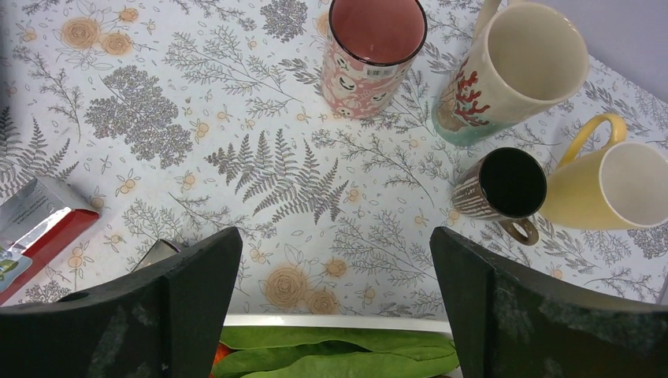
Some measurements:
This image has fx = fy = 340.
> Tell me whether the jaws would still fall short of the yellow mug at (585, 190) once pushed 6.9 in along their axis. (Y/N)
N
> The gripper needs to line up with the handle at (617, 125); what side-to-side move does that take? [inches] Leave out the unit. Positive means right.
+10.7
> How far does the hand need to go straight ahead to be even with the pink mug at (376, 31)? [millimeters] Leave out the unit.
262
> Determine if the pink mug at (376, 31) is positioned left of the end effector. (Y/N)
N
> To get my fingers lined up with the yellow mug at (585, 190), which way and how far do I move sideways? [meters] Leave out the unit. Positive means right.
+0.235
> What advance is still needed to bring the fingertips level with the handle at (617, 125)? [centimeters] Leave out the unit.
17.6
